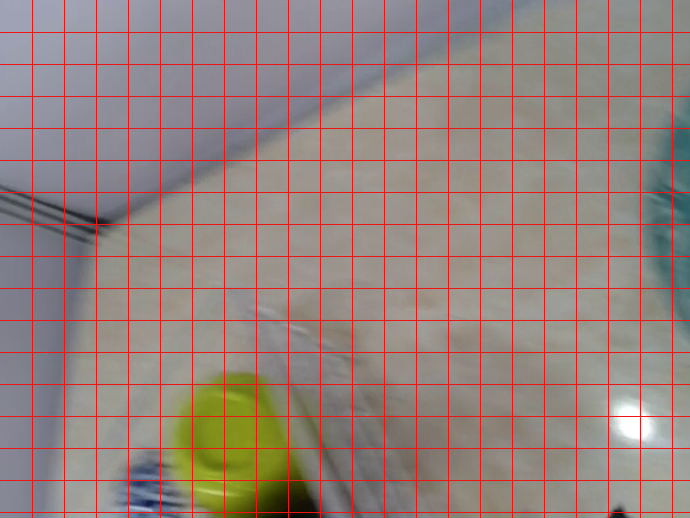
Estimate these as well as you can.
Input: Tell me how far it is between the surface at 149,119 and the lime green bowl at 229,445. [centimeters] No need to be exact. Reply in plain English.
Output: Straight line: 43 cm.
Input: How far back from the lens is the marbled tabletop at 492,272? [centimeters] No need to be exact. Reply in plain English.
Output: Around 37 cm.
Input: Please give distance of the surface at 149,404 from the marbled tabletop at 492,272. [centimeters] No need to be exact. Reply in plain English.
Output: Roughly 43 cm in a straight line.
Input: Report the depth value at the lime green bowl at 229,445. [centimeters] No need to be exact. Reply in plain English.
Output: Close to 36 cm.
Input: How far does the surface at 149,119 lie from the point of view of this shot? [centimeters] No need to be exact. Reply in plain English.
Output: About 64 cm from the camera.
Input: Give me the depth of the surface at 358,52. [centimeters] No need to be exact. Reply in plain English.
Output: I'd say 52 cm.
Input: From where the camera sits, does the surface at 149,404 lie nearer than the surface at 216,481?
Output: No.
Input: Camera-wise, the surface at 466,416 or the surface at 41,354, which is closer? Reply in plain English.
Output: The surface at 466,416 is nearer the lens.
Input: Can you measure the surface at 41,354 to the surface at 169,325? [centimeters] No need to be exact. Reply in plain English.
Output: About 35 cm apart.
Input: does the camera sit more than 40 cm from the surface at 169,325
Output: Yes.
